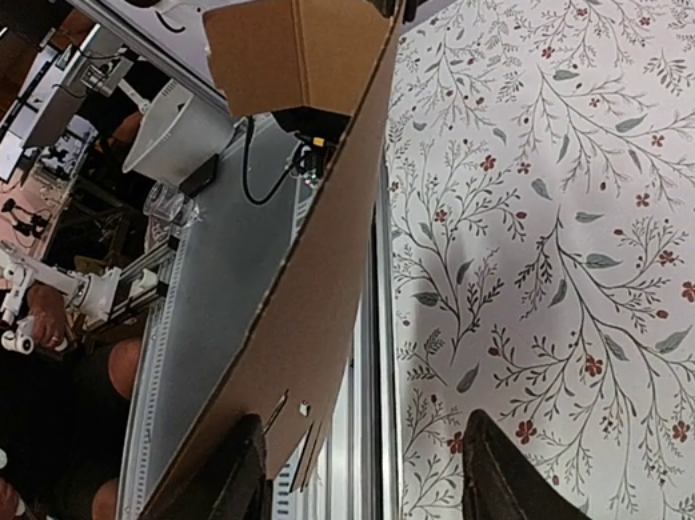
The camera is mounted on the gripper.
**Question:** How far apart are the fingertips and the paper box seen at [334, 68] (cm)? Number only.
**Answer:** 19.4

**Question:** Teleop question: on the wrist feed, do I drive up or down to aim at the brown cardboard seen at [298, 50]?
**Answer:** up

**Question:** how much left or right till im lined up with the brown cardboard seen at [298, 50]
I need it in cm.
**Answer:** 3.3 left

**Question:** Along the approach direction, how far is the brown cardboard seen at [298, 50] past the fingertips (cm)? Number only.
**Answer:** 18.5

